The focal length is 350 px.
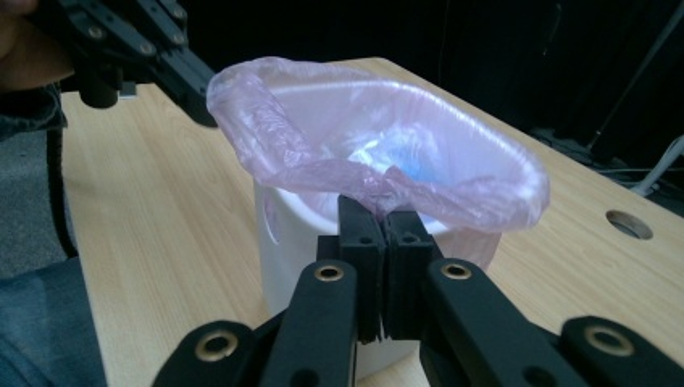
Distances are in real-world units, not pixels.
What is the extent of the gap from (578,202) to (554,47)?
1.541m

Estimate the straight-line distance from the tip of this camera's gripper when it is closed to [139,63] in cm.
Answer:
16.0

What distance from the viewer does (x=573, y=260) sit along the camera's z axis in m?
0.351

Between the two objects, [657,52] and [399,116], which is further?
[657,52]

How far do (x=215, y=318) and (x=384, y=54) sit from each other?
1618 mm

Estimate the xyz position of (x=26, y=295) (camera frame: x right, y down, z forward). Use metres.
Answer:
(-0.286, 0.093, 0.317)

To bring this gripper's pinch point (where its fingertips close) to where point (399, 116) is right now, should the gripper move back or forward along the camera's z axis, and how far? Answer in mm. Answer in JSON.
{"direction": "forward", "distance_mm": 106}

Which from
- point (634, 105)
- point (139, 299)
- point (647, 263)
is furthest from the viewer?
point (634, 105)

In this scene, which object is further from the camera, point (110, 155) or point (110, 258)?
point (110, 155)

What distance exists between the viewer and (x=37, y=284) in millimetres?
327

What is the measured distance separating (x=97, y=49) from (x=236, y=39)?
3.675ft

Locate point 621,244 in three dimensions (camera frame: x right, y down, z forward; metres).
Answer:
(0.307, 0.056, 0.381)

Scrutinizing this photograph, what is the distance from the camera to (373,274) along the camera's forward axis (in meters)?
0.079

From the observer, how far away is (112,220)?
0.310 m

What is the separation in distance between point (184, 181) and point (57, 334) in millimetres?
168

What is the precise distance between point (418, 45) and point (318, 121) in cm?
155.8

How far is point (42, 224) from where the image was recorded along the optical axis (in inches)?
42.32

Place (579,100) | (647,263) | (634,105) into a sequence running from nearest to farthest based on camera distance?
(647,263), (634,105), (579,100)

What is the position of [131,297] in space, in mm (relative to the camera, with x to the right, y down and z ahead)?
(-155, 77, 256)

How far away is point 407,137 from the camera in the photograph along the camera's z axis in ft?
0.714

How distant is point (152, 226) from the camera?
0.311 metres

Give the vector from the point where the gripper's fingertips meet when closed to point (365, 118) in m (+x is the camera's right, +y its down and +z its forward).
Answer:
(0.006, -0.053, 0.107)

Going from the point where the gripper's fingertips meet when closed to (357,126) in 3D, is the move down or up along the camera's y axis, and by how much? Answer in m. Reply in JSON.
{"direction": "up", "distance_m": 0.048}

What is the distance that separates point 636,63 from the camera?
68.60 inches

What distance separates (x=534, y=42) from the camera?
145.4cm

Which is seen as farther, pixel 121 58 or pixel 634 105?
pixel 634 105

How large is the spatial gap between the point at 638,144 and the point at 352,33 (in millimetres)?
1613
